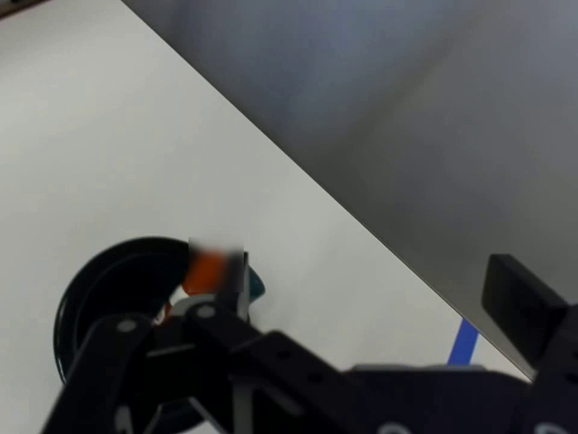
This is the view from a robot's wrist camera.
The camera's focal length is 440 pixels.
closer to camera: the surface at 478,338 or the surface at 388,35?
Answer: surface at 478,338
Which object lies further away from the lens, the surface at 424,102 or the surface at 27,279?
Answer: surface at 424,102
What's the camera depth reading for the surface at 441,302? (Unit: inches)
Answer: 17.9
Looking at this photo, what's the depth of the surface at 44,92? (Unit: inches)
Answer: 13.9
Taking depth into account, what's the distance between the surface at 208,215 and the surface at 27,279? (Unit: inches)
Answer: 5.5
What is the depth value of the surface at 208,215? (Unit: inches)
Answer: 14.8
